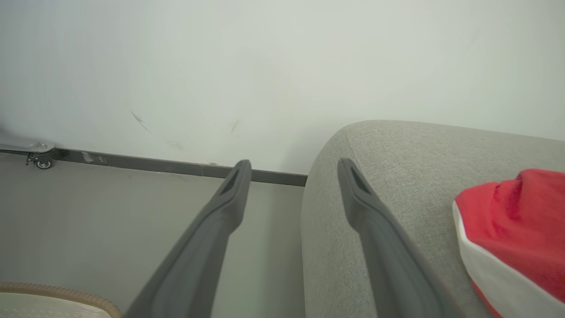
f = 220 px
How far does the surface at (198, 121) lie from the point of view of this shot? 23.8 inches from the camera.
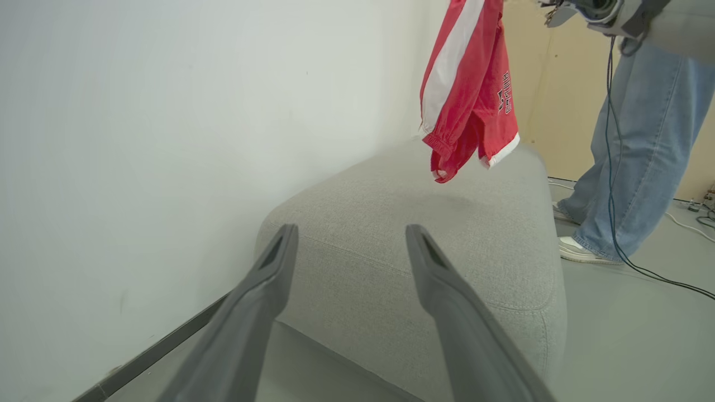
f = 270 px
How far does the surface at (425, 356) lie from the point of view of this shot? 16.3 inches from the camera.
